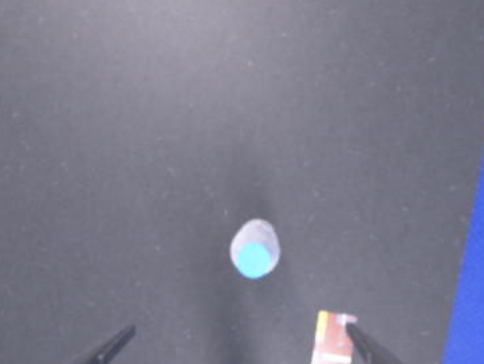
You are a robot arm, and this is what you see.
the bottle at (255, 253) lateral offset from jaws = Right 0.4 cm
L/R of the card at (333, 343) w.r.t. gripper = Right
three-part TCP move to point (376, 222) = Right 17.5 cm, up 2.4 cm and forward 28.3 cm
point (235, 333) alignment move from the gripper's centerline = Left 2.9 cm and down 14.1 cm
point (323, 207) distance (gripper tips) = 30.5 cm
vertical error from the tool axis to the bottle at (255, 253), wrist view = Up 0.8 cm
